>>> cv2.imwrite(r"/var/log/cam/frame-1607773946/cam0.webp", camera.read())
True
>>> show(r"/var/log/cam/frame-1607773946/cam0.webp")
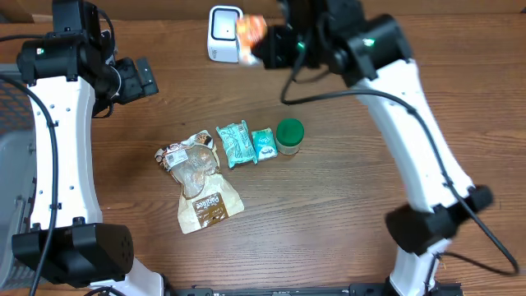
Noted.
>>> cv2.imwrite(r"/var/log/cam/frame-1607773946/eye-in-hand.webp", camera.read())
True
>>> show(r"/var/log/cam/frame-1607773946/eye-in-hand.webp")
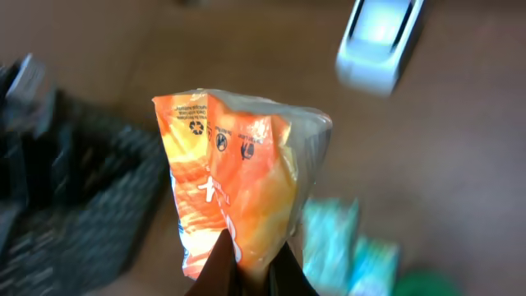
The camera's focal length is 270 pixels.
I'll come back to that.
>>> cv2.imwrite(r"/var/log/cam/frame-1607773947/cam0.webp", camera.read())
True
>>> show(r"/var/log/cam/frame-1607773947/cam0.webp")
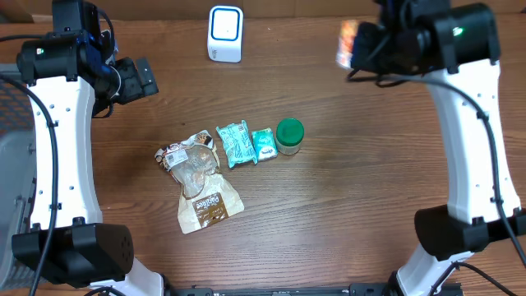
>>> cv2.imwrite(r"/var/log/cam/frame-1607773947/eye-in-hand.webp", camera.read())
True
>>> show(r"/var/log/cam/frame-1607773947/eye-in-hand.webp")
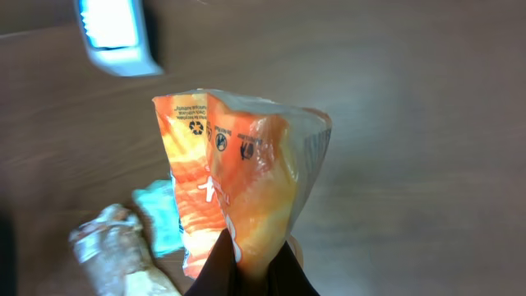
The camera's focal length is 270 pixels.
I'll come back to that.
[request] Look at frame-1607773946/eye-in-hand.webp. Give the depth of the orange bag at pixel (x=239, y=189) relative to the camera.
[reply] Roughly 0.074 m.
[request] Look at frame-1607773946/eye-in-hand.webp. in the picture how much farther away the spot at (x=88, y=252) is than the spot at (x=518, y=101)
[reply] Roughly 0.166 m.
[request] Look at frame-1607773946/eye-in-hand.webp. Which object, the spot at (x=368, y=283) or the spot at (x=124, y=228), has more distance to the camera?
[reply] The spot at (x=124, y=228).
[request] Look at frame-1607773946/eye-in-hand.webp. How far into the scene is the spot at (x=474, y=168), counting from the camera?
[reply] Roughly 0.334 m.
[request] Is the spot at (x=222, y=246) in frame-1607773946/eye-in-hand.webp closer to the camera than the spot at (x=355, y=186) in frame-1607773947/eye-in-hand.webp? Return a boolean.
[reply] True
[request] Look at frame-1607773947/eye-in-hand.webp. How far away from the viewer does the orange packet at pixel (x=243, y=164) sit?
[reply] Roughly 0.074 m.
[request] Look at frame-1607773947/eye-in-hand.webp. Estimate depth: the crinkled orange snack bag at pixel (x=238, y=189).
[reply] Roughly 0.075 m.
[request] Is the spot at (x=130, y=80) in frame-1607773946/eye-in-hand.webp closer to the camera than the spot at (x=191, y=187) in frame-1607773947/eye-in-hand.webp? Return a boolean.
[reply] False
